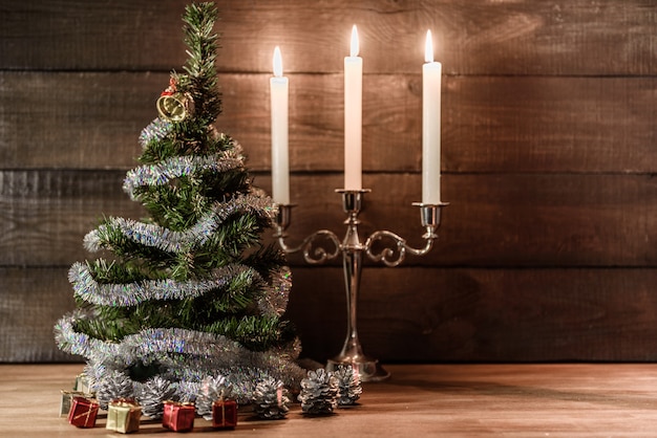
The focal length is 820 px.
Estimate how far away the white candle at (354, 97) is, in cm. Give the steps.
Opposite edges: (353, 24), (352, 190)
Physical size ≈ 21.7 cm
Size in the image = √((353 - 352)² + (190 - 24)²) = 166 px
Distance from the camera = focal length × physical size / size in the image = 820 × 21.7 / 166 = 107.2 cm
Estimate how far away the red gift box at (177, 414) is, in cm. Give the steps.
Opposite edges: (162, 416), (195, 416)
Physical size ≈ 3.3 cm
Size in the image = 195 - 162 = 33 px
Distance from the camera = focal length × physical size / size in the image = 820 × 3.3 / 33 = 82.0 cm
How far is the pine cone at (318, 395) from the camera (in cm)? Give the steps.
Opposite edges: (318, 368), (318, 415)
Physical size ≈ 5.1 cm
Size in the image = 415 - 368 = 47 px
Distance from the camera = focal length × physical size / size in the image = 820 × 5.1 / 47 = 89.0 cm
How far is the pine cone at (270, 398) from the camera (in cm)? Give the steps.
Opposite edges: (270, 376), (270, 419)
Physical size ≈ 4.7 cm
Size in the image = 419 - 376 = 43 px
Distance from the camera = focal length × physical size / size in the image = 820 × 4.7 / 43 = 89.6 cm
